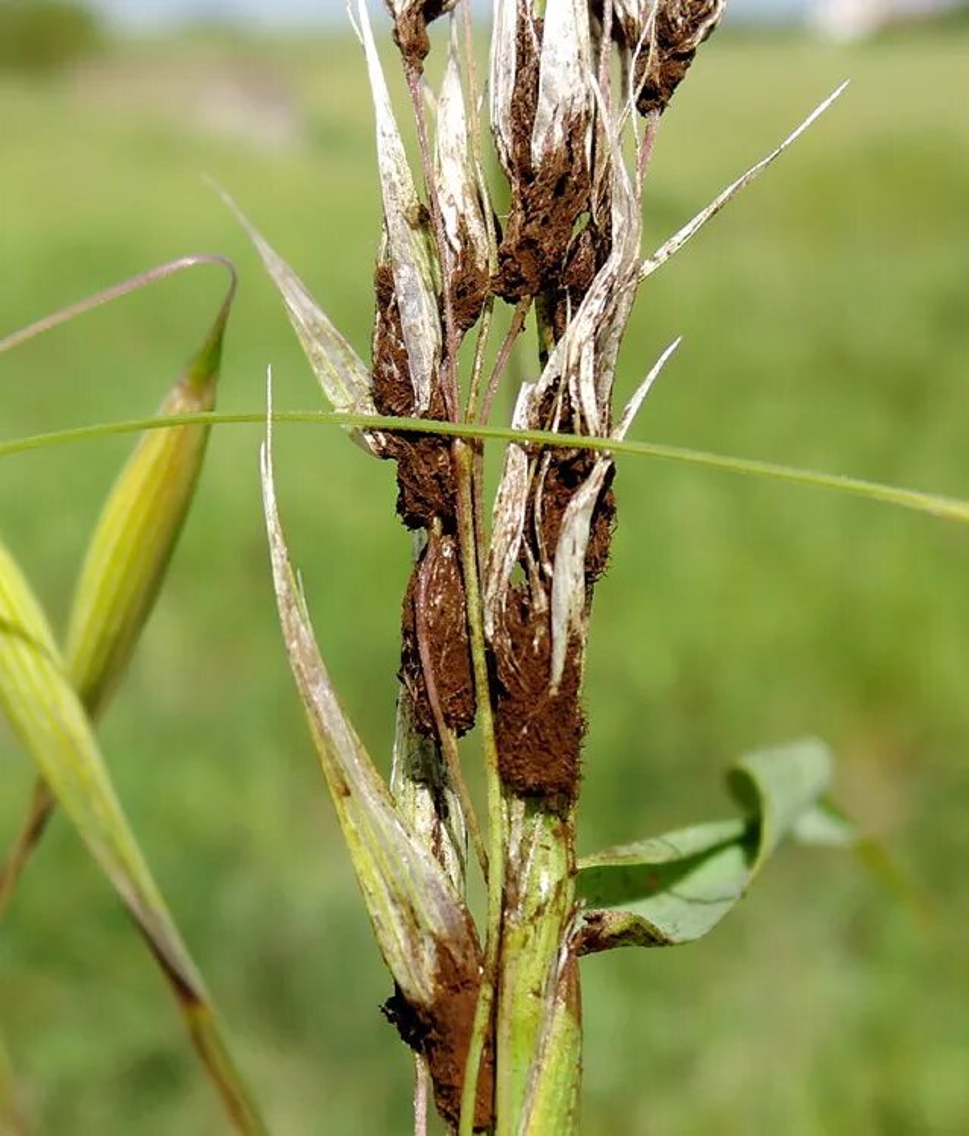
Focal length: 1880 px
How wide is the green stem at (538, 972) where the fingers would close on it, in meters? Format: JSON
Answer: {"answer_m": 0.003}
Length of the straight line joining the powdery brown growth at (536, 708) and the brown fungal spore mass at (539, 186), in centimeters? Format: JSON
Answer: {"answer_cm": 2.2}
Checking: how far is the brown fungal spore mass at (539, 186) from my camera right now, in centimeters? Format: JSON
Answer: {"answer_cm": 8.0}
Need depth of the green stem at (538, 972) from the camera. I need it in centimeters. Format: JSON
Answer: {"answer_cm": 8.2}
